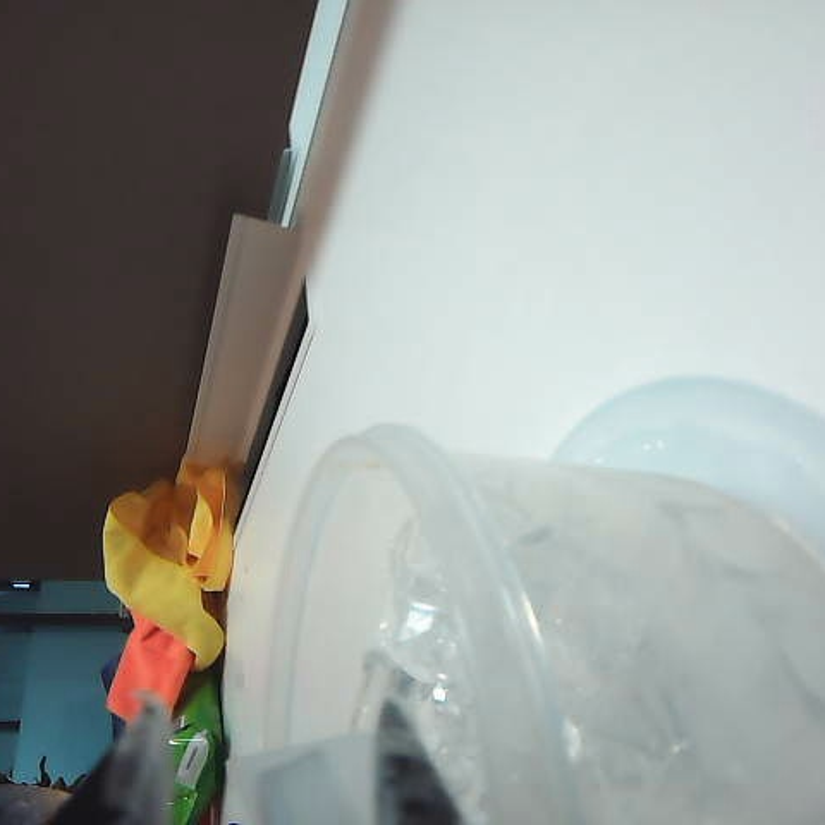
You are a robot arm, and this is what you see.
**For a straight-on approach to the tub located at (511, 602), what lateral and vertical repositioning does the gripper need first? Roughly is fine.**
29 mm to the right, then 10 mm up.

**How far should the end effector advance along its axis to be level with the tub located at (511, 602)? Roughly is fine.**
Approximately 9 mm.

